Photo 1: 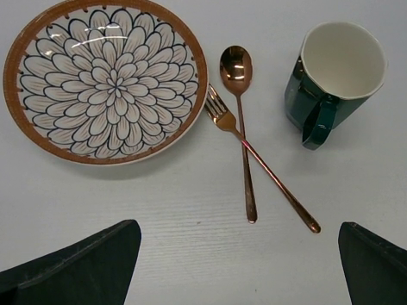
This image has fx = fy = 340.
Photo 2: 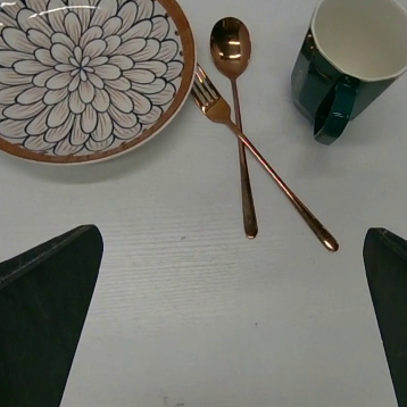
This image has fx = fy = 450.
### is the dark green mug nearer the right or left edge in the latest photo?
right

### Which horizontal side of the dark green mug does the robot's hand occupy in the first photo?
left

